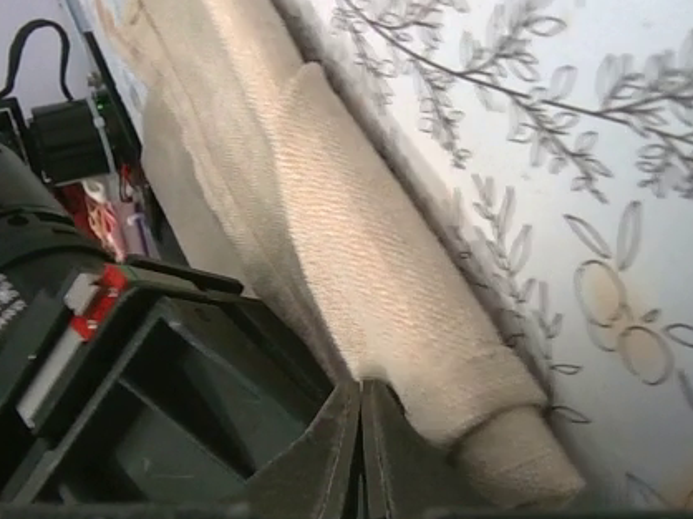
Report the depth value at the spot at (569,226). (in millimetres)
93
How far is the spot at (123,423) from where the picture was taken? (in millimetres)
171
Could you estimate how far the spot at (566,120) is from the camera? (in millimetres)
88
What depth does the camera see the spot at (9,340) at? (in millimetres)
182
